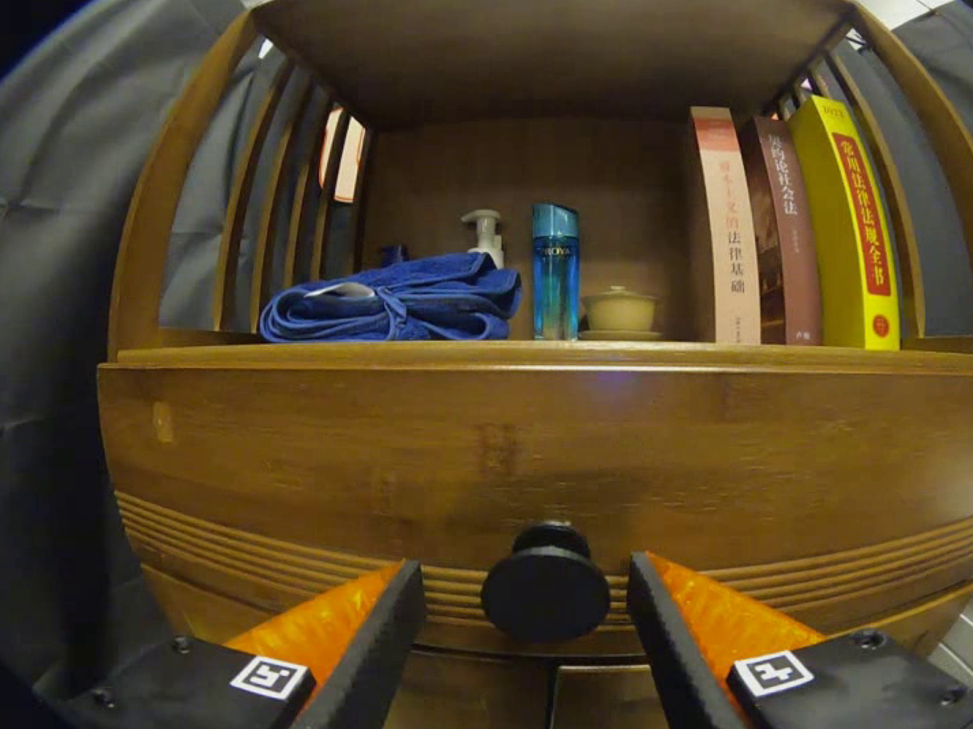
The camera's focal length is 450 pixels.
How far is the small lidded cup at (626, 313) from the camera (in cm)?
53.6
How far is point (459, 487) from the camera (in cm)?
18.1
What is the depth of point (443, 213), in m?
0.581
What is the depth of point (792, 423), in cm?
16.8
